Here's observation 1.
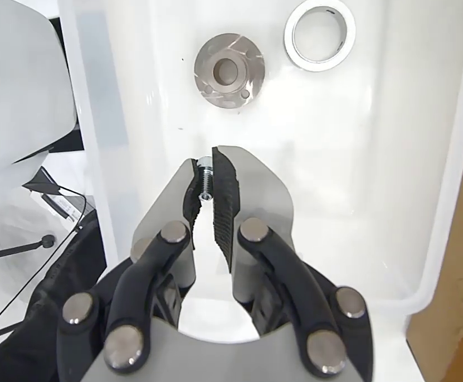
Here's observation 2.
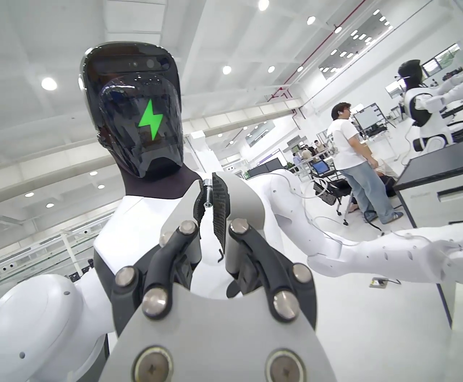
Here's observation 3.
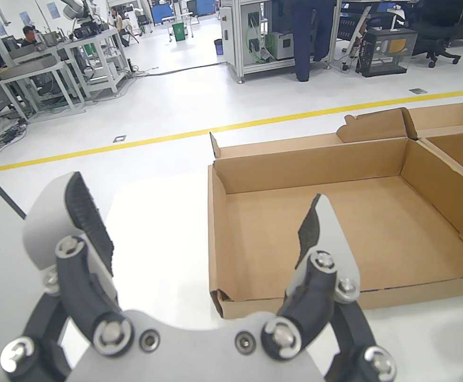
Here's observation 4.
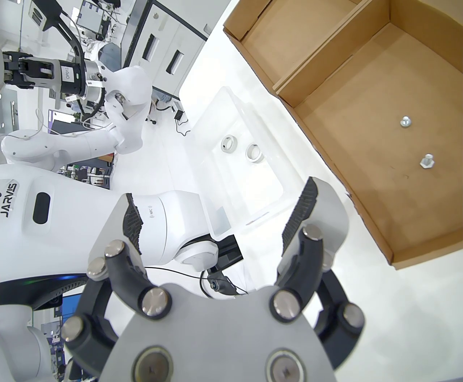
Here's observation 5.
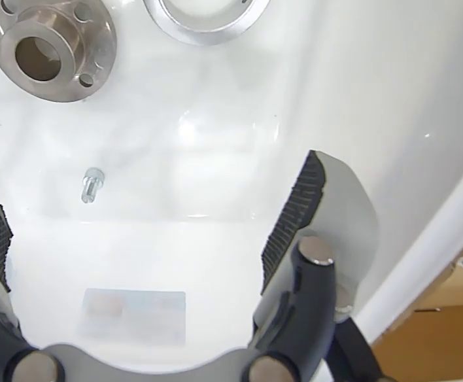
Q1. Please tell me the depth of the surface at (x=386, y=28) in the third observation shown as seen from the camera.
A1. 2702 millimeters.

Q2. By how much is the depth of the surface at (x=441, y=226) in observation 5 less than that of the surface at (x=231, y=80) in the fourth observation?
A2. 430 millimeters.

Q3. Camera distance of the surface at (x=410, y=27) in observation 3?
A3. 2835 millimeters.

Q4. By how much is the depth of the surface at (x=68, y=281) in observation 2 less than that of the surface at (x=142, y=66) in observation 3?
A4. 3843 millimeters.

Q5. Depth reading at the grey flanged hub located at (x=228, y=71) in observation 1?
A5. 187 millimeters.

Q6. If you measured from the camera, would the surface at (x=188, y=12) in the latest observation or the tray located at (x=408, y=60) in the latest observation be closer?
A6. The surface at (x=188, y=12) in the latest observation.

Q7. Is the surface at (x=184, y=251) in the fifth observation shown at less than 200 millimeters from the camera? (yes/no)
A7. No.

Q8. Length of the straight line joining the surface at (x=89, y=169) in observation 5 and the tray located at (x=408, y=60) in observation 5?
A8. 176 millimeters.

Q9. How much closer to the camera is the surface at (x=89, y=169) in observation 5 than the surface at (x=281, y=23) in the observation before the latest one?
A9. 220 millimeters.

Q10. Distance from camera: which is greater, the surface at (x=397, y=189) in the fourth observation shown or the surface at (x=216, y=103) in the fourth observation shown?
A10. The surface at (x=216, y=103) in the fourth observation shown.

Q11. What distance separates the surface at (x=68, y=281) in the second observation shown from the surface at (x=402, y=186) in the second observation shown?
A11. 1034 millimeters.

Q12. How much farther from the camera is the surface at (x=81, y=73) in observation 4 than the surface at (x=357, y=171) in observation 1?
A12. 77 millimeters.

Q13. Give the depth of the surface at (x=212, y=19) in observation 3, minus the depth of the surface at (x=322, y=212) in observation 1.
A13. 5342 millimeters.

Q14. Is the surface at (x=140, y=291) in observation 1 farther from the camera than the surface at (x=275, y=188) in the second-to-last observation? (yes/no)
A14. No.

